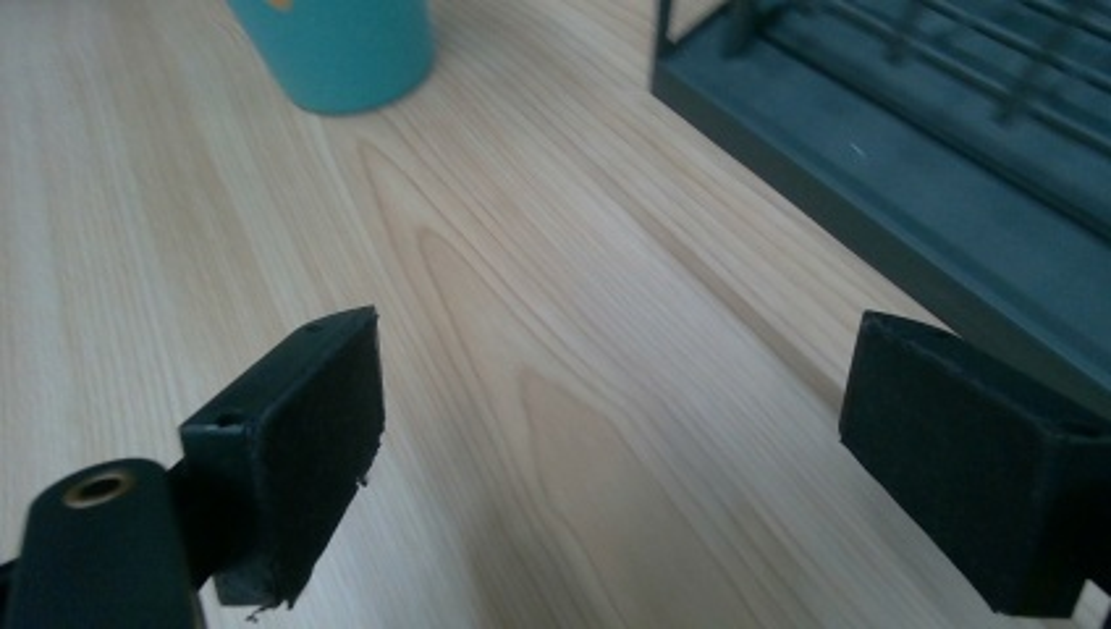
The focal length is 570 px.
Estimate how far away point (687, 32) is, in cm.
18.8
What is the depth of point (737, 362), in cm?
14.1
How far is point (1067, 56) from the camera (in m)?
0.16
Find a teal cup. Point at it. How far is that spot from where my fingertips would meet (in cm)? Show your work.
Where the fingertips would meet: pixel (599, 347), depth: about 11.2 cm
Teal cup: pixel (344, 48), depth: about 18.4 cm
Ahead = object depth - fingertip depth = 18.4 - 11.2 = 7.2 cm
Right of the fingertips: about -7.7 cm
Down from the fingertips: about -9.3 cm
Straight-line distance = sqrt(ahead^2 + right^2 + down^2) = sqrt(7.2^2 + (-7.7)^2 + (-9.3)^2) = 14.1 cm
